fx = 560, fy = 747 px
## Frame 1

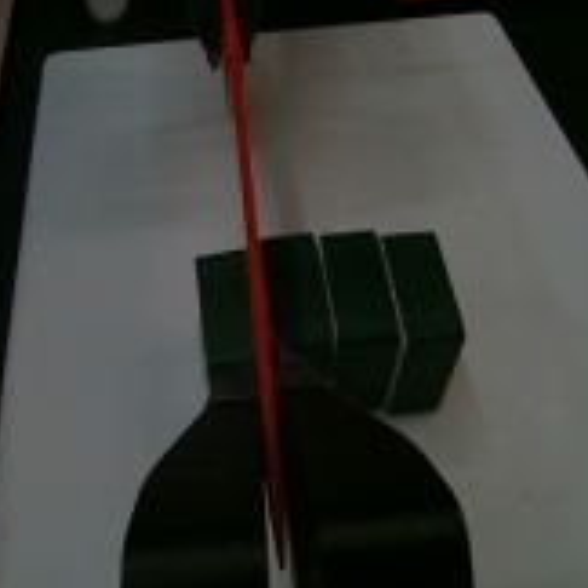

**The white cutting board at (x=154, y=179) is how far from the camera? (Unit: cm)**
27.9

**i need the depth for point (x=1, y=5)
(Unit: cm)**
35.6

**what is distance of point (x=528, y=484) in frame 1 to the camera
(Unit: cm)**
20.6

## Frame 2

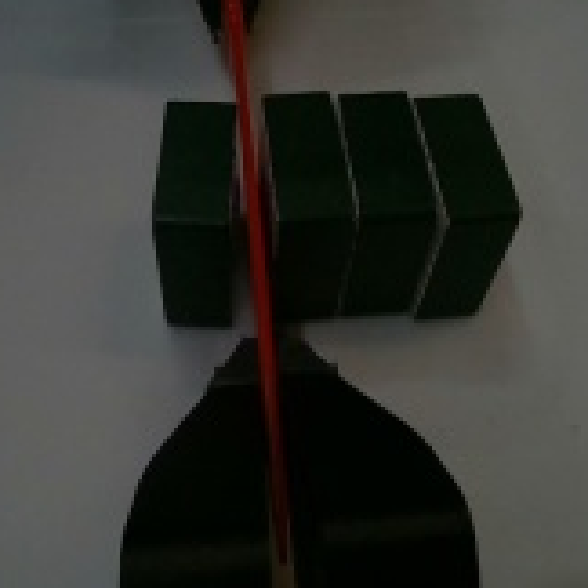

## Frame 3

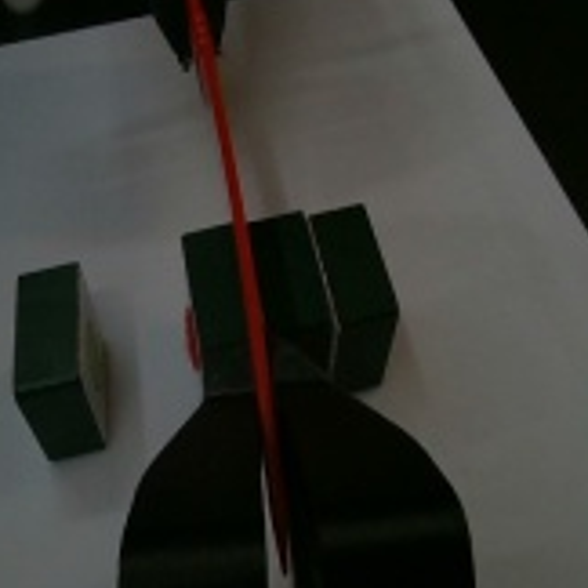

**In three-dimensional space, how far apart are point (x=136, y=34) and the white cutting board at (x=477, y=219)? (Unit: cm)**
20.1

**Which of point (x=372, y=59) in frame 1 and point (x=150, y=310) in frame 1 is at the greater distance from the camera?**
point (x=372, y=59) in frame 1

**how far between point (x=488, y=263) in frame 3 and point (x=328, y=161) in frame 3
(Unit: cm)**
8.1

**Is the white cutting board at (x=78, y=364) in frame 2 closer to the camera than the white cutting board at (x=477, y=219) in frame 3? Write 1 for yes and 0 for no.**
1

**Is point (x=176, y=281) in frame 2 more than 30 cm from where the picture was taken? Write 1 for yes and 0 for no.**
0

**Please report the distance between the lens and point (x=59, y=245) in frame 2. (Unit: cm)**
17.5

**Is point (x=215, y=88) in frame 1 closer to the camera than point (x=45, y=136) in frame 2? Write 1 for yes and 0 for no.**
0

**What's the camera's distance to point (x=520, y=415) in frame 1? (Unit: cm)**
22.0

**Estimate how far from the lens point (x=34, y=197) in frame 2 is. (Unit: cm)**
18.3

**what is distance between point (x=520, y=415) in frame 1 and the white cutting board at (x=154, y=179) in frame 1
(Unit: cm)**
18.5

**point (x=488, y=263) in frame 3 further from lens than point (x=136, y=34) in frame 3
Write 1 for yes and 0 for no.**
0

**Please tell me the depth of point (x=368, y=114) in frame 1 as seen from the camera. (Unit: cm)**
31.4

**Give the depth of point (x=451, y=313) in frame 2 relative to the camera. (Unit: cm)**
17.0

